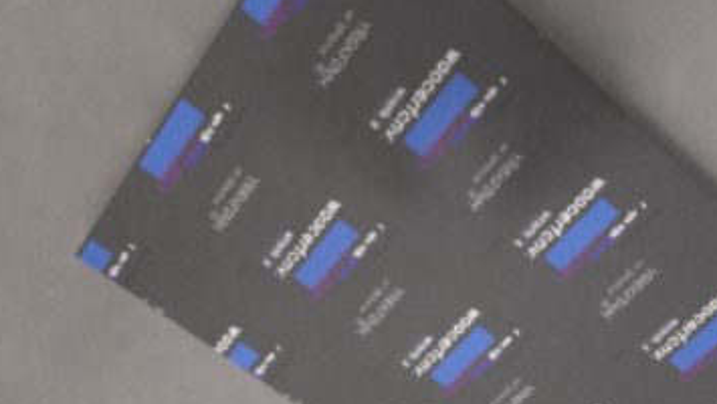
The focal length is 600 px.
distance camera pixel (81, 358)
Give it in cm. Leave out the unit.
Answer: 22.0
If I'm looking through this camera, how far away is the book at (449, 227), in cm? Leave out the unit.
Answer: 17.5
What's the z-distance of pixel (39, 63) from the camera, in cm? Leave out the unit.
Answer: 19.3
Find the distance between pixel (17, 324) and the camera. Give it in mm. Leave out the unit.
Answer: 220
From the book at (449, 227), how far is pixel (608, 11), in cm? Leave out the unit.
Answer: 7.4
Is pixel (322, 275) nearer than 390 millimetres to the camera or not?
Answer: Yep
